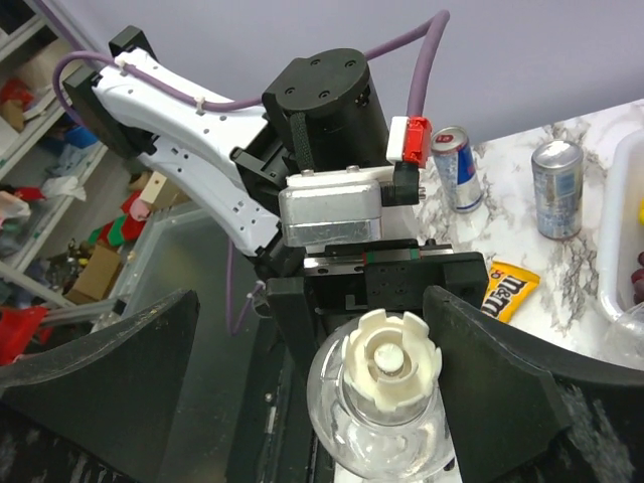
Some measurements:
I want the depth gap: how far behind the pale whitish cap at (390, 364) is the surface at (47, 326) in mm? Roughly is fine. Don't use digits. Eight hundred forty-two millimetres
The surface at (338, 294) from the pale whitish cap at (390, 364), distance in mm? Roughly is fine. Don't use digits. One hundred twenty-four millimetres
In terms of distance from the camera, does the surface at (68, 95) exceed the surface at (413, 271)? Yes
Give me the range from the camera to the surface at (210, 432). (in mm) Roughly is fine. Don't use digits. Five hundred eighty-three millimetres
